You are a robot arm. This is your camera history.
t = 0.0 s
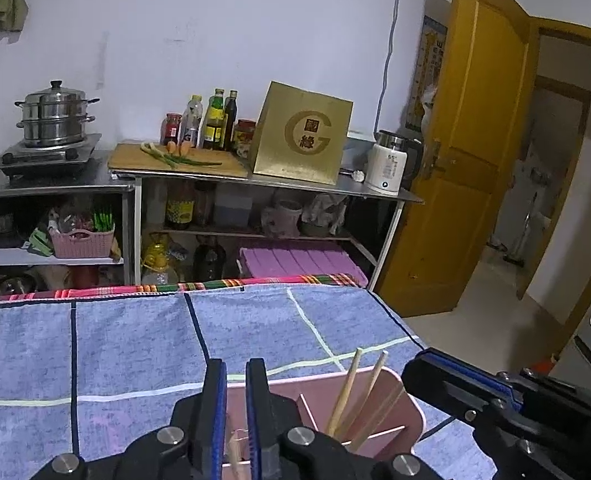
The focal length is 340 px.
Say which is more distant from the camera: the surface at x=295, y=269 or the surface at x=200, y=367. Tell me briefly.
The surface at x=295, y=269 is deeper.
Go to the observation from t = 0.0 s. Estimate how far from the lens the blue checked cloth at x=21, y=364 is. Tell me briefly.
It's 276 mm away.
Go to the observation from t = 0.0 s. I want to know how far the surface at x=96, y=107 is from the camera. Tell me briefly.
Roughly 1162 mm.
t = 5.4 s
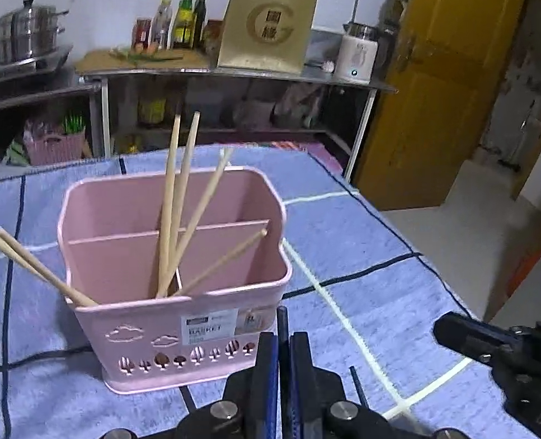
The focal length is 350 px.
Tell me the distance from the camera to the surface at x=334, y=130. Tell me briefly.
Estimated at 1639 mm.
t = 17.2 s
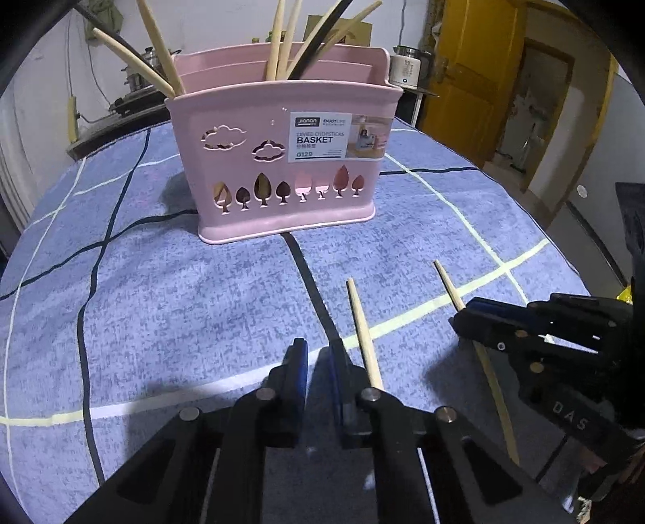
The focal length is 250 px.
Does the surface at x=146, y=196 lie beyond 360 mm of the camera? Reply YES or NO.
NO
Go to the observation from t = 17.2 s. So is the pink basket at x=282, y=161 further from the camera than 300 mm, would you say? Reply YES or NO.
NO
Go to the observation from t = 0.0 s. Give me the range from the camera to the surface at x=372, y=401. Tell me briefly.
Approximately 246 mm.
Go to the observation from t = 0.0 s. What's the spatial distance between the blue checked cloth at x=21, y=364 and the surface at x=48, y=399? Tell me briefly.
They're about 65 mm apart.
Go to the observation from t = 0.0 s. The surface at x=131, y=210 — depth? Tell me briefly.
974 mm.
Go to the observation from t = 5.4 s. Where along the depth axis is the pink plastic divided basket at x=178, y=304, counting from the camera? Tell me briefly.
Its depth is about 194 mm.
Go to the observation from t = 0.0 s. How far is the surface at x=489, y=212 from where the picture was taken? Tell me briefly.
Estimated at 1807 mm.
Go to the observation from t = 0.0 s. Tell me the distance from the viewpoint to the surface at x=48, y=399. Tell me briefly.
I'd say 256 mm.
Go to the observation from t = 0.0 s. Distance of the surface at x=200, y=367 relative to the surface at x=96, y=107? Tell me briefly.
About 1276 mm, straight-line.
